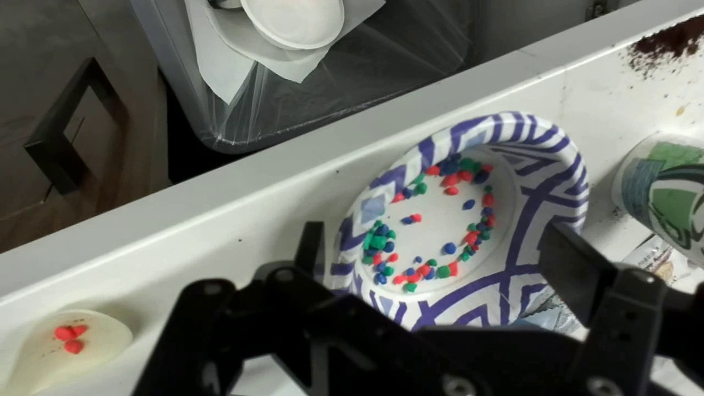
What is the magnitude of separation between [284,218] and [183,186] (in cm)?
5.3

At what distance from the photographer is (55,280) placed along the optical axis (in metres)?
0.165

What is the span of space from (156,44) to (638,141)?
42.7 centimetres

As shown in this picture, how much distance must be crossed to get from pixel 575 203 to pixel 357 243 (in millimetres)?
122

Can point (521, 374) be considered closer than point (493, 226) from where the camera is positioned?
Yes

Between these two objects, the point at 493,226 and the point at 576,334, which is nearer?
the point at 493,226

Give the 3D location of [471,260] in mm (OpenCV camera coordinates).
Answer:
(73, 39, 253)

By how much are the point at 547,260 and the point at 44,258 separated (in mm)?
210

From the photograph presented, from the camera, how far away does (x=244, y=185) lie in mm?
188

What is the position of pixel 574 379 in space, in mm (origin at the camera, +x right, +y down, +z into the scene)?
(39, 32, 72)

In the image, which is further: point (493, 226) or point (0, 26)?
point (0, 26)

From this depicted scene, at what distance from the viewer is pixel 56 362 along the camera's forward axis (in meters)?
0.177

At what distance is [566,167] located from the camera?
0.634 ft

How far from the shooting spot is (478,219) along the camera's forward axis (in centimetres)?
24.1

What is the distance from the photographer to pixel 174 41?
41.6cm

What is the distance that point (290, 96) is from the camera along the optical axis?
54.3cm

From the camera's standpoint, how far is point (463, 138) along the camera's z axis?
16.0 centimetres

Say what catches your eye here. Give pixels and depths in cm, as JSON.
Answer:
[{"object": "plate", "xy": [434, 231], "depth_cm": 23.1}]
